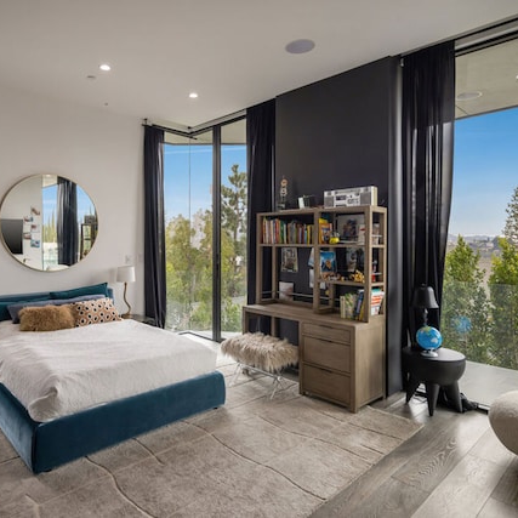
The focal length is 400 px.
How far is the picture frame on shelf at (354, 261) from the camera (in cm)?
360.4
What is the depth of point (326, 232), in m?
3.605
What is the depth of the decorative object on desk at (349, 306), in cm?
339.6
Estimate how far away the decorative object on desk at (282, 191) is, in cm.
406.8
